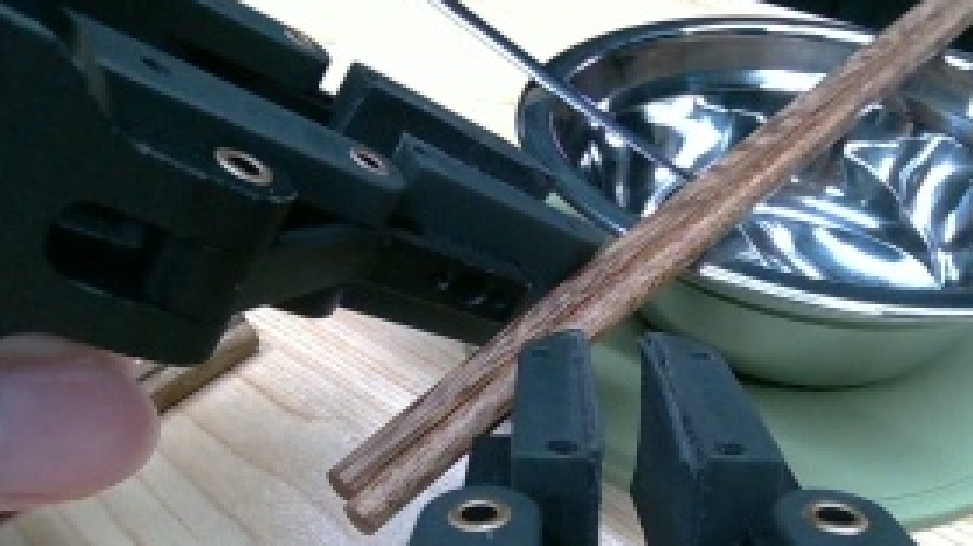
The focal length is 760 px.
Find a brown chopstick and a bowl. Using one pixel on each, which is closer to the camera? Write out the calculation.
Brown chopstick: at (407, 453), depth ≈ 9.8 cm
Bowl: at (971, 215), depth ≈ 19.1 cm
Comparison: 9.8 < 19.1
Answer: brown chopstick
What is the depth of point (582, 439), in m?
0.075
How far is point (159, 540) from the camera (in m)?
0.148
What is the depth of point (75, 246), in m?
0.063
